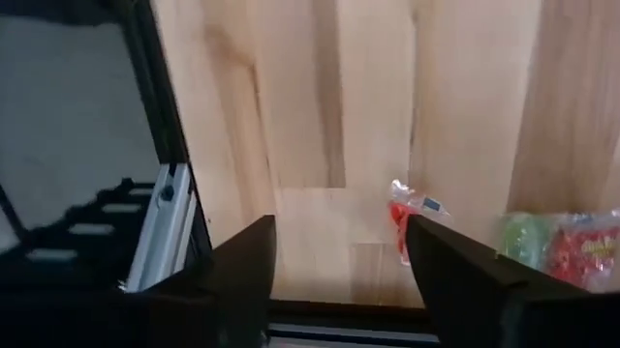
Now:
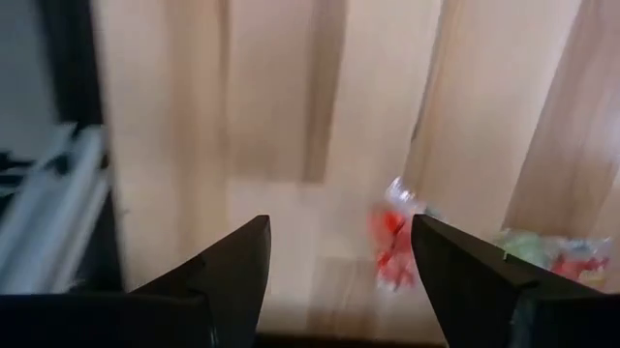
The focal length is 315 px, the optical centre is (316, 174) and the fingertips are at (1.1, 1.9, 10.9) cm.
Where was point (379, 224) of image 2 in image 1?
[393, 214]
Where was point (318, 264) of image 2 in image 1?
[351, 249]
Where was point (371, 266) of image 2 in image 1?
[394, 248]
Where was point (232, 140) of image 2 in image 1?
[273, 162]
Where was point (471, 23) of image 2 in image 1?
[443, 39]
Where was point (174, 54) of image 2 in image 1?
[224, 106]
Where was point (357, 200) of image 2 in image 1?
[374, 197]
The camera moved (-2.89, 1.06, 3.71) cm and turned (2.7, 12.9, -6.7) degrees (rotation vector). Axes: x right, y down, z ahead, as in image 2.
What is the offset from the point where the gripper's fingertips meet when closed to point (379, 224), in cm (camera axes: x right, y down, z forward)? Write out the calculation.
Same point in image 1: (393, 214)
Lens distortion: small
Corrected for the turn = (393, 214) rotated by (-2.7, -12.9, 6.7) degrees = (315, 232)
Shift in x = 315 - 379 = -64 px
Pixels from centre = 315 - 316 = -1 px
Depth = (focal length * move right - pixels from centre * move ahead) / shift = (315 * (-2.89) - (-1) * 3.71) / (-64) = (-910.35 - (-3.71)) / (-64) = -906.64 / (-64) = 14.2 cm
Right of the camera = (x - centre x) * depth / focal length = (379 - 316) * 14.2 / 315 = 2.8 cm
Down from the camera = (y - centre y) * depth / focal length = (224 - 174) * 14.2 / 315 = 2.3 cm
From the fingertips = (right, down, depth) - fingertips = (2.8, 2.3, 14.2) - (1.1, 1.9, 10.9) = (1.7, 0.4, 3.3) cm
Between the fingers? no
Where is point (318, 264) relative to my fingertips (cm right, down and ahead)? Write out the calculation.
Same point in image 1: (351, 249)
Lens distortion: small
Corrected for the turn = (351, 249) rotated by (-2.7, -12.9, 6.7) degrees = (270, 265)
Shift in x = 270 - 318 = -48 px
Pixels from centre = 270 - 316 = -46 px
Depth = (focal length * move right - pixels from centre * move ahead) / shift = (315 * (-2.89) - (-46) * 3.71) / (-48) = (-910.35 - (-170.66)) / (-48) = -739.69 / (-48) = 15.4 cm
Right of the camera = (x - centre x) * depth / focal length = (318 - 316) * 15.4 / 315 = 0.1 cm
Down from the camera = (y - centre y) * depth / focal length = (264 - 174) * 15.4 / 315 = 4.4 cm
From the fingertips = (right, down, depth) - fingertips = (0.1, 4.4, 15.4) - (1.1, 1.9, 10.9) = (-1.0, 2.5, 4.5) cm
Between the fingers? no
